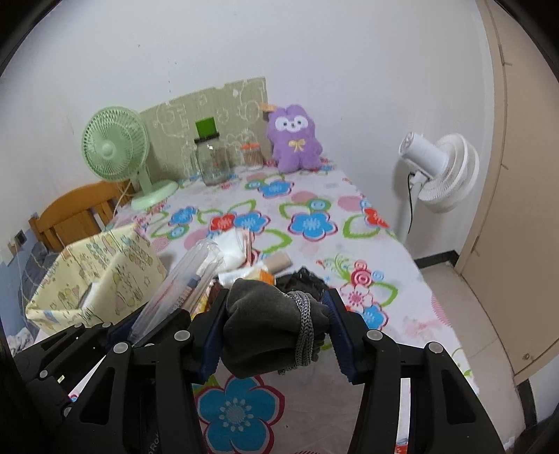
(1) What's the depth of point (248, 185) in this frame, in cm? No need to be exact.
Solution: 52 cm
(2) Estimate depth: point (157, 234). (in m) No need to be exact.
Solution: 0.40 m
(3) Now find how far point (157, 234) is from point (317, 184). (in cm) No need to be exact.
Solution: 37 cm
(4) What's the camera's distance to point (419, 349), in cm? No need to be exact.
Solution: 7 cm
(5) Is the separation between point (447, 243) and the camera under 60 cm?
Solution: no
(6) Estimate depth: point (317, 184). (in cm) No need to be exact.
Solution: 48 cm
